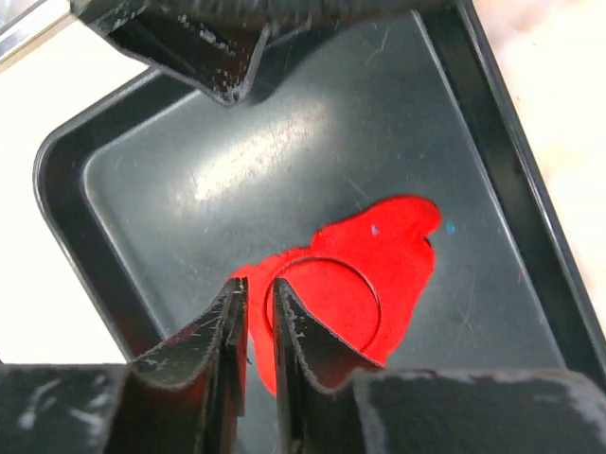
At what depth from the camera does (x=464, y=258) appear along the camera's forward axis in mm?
224

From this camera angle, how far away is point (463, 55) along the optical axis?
7.35 inches

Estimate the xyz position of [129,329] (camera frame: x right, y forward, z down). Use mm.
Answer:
(-106, 242, 63)

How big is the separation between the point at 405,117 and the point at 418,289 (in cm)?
9.2

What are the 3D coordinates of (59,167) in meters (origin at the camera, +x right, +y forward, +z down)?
(-0.141, 0.225, -0.034)

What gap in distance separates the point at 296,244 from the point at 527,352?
139 mm

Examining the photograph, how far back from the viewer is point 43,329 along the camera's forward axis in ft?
0.893

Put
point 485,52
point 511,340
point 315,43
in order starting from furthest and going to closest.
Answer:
point 511,340
point 315,43
point 485,52

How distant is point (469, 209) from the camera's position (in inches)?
8.57

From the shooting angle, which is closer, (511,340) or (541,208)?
(541,208)

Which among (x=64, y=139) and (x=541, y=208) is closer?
(x=541, y=208)

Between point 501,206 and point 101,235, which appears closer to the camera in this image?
point 501,206

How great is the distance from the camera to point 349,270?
229 mm

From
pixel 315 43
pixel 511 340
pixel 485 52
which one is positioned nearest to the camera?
pixel 485 52

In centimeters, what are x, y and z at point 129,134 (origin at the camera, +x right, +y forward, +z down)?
(-10.1, 23.0, -5.4)

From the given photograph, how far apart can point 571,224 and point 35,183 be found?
284mm

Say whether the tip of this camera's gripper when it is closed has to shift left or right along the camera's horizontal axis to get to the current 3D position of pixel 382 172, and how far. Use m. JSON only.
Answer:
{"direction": "right", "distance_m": 0.057}

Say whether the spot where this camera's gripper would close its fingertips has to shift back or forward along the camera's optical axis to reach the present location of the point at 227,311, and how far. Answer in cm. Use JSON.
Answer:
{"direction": "back", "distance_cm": 4.3}

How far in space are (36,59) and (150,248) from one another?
129 mm

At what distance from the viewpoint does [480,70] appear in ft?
0.599

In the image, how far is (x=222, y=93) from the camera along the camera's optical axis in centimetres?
18.0

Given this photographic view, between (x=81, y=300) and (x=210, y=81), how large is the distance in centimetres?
18.0

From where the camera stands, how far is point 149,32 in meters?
0.139

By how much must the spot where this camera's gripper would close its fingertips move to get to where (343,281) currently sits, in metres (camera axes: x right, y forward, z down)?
(0.038, 0.083, 0.009)

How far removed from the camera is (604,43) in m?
0.194

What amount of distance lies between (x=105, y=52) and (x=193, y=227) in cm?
11.0

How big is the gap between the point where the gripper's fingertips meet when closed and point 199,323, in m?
0.051
